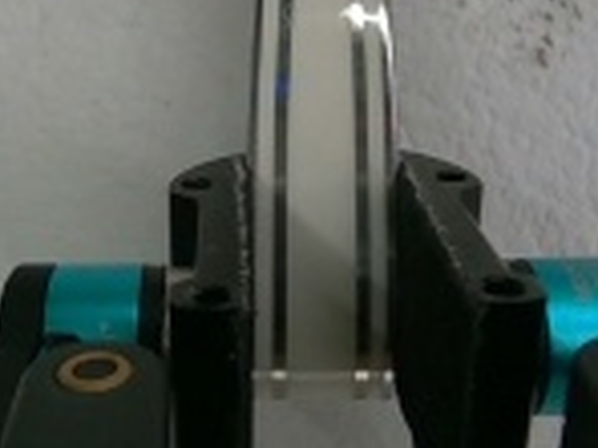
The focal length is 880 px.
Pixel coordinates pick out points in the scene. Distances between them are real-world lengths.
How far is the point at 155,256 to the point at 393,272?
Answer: Approximately 4.2cm.
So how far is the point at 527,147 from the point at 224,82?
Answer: Approximately 4.3cm.
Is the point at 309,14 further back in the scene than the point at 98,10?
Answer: No.
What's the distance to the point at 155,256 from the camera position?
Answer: Approximately 12.2cm.
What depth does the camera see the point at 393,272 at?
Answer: Approximately 9.3cm.
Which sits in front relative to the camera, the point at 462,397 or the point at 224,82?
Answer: The point at 462,397.
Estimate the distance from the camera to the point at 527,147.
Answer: Approximately 12.2cm.
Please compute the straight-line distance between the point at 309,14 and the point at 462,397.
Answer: Approximately 4.4cm.
